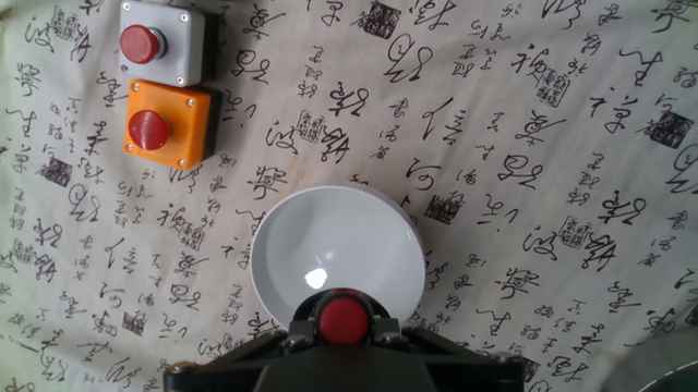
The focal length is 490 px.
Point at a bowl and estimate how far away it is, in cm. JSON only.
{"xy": [335, 240], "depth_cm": 55.7}
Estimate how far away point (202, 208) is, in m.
0.596
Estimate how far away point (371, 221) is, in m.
0.541
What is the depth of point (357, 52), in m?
0.510
